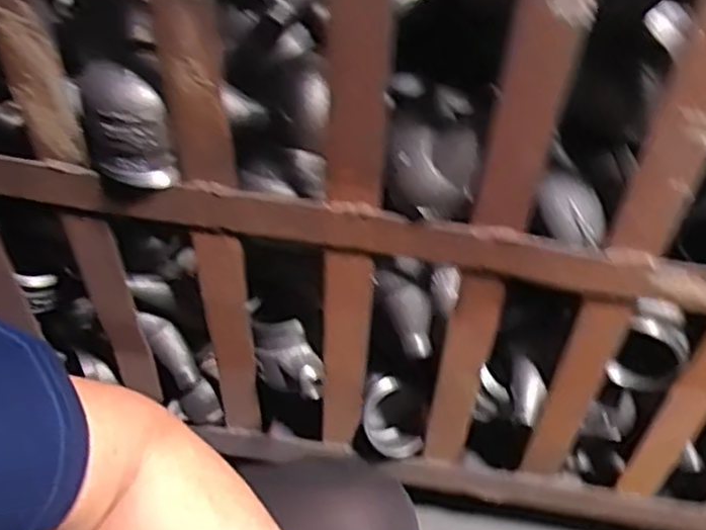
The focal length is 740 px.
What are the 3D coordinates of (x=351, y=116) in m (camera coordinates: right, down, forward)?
(-0.001, -0.147, 0.731)

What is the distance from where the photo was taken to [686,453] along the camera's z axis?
0.700m

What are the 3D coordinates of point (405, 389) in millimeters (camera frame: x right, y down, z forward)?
(57, 136, 799)

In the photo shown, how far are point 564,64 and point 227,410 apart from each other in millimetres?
534

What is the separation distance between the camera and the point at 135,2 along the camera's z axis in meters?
0.522

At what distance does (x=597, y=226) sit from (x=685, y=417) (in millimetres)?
264

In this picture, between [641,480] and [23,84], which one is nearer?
[23,84]

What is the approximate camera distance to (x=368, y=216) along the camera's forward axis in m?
0.543

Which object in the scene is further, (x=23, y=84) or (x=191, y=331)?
(x=191, y=331)

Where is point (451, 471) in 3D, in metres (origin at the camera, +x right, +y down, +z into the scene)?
(0.108, 0.226, 0.795)

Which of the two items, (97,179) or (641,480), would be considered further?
(641,480)

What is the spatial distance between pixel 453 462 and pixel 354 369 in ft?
0.619

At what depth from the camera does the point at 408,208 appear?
538 mm

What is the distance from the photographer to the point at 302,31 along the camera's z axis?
56.6 cm

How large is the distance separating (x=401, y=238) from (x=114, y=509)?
28.4 centimetres

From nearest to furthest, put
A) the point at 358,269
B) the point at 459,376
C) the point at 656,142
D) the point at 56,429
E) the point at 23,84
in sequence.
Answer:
the point at 56,429 → the point at 656,142 → the point at 23,84 → the point at 358,269 → the point at 459,376

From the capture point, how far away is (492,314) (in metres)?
0.623

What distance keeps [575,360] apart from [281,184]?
295 millimetres

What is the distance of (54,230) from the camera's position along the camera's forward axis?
2.333 ft

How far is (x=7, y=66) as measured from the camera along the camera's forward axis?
0.503m

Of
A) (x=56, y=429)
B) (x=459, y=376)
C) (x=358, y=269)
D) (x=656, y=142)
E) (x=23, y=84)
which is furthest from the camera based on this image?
(x=459, y=376)

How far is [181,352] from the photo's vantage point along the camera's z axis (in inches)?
28.48

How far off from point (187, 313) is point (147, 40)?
271 mm
